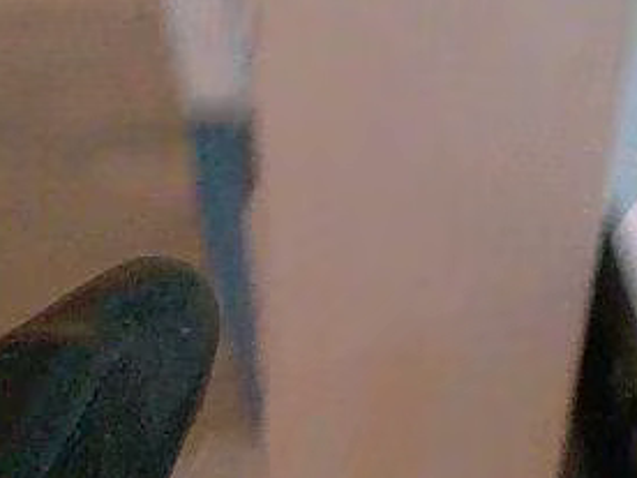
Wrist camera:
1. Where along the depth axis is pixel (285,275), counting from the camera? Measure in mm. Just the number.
224
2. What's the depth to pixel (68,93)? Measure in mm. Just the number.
195
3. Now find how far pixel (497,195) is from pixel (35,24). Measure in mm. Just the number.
99
